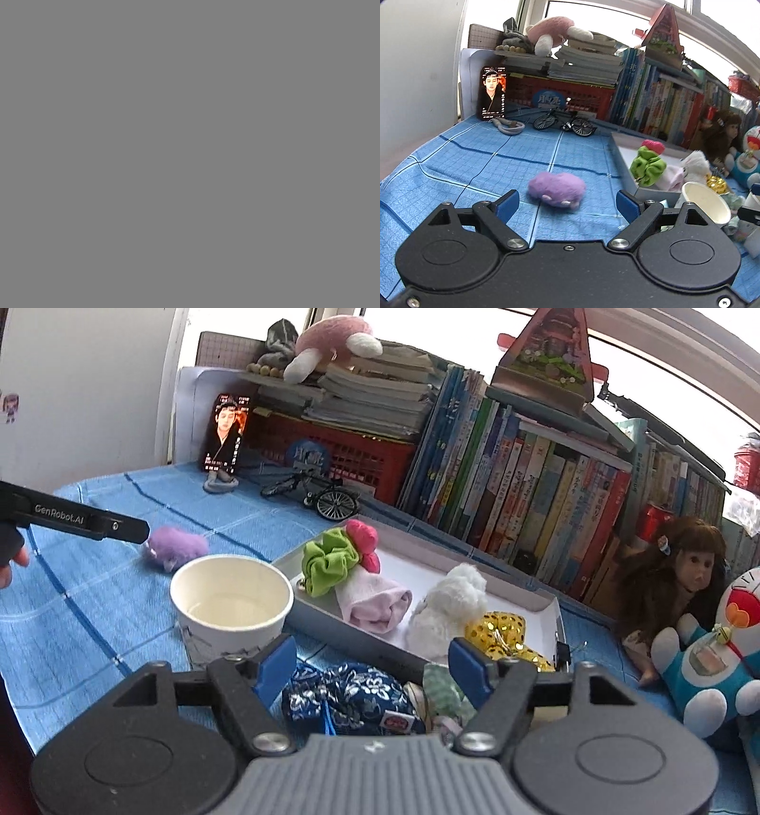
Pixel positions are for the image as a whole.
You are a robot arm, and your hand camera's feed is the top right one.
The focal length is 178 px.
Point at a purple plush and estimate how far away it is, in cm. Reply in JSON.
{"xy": [557, 189], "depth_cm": 21.9}
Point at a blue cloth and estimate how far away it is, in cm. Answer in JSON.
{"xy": [463, 166], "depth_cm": 26.3}
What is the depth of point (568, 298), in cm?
3.6
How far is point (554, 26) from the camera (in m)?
0.439
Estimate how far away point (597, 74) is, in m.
0.492
